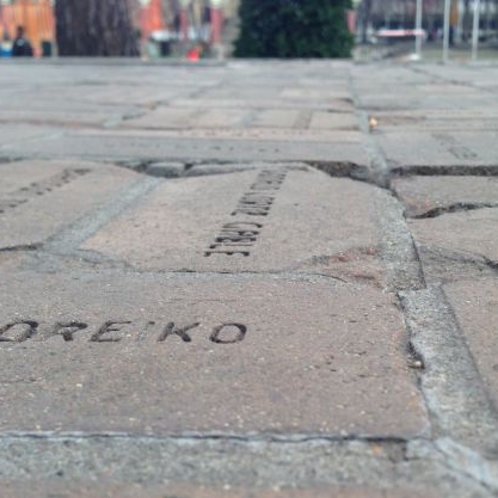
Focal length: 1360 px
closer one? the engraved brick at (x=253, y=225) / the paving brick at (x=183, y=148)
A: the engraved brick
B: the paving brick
A

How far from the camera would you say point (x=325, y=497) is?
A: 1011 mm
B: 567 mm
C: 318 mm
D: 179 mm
C

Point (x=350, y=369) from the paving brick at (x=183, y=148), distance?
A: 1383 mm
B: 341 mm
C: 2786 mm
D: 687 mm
B

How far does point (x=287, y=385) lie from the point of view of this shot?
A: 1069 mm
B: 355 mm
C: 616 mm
B

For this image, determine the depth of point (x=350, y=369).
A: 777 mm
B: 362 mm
B

